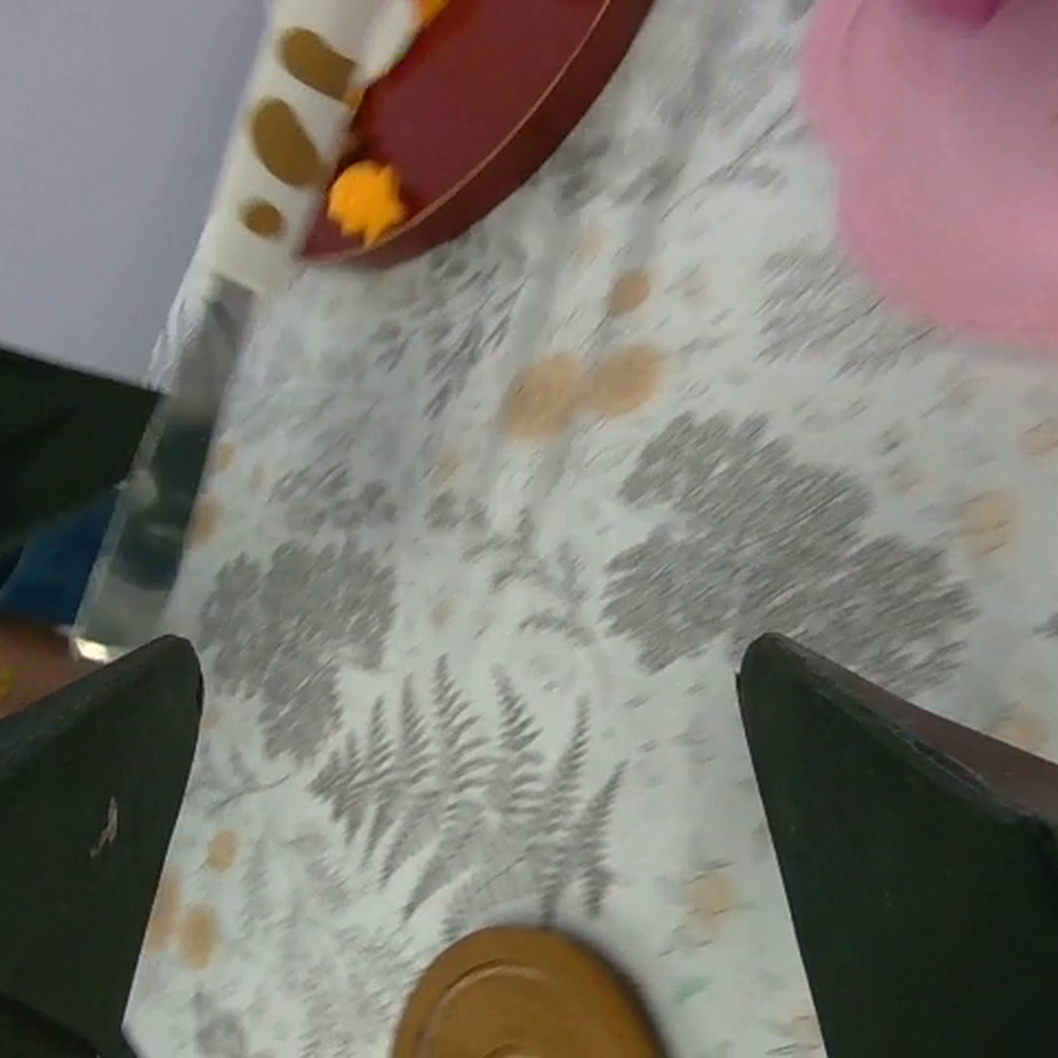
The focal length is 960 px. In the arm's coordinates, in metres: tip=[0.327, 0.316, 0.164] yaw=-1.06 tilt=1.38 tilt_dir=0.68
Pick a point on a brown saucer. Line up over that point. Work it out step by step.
Brown saucer: at (521, 992)
Spot straight below the gripper: (872, 792)
Offset right in the picture ≈ -0.116 m
Offset up in the picture ≈ -0.049 m
Picture right, in the arm's axes = (cos(yaw), sin(yaw)) = (cos(-1.06), sin(-1.06)) = (0.489, -0.872)
Picture up, in the arm's axes = (-sin(yaw), cos(yaw)) = (0.872, 0.489)
Move = offset right · picture right + offset up · picture up = -0.116 · (0.489, -0.872) + (-0.049) · (0.872, 0.489) = (-0.099, 0.077) m
Target = tip + move = (0.327, 0.316) + (-0.099, 0.077) = (0.228, 0.393) m
Length of the move = √((-0.099)² + 0.077²) = 0.125 m
Lined up before moving (within 0.02 m)? 0.125 ≥ 0.02, so no
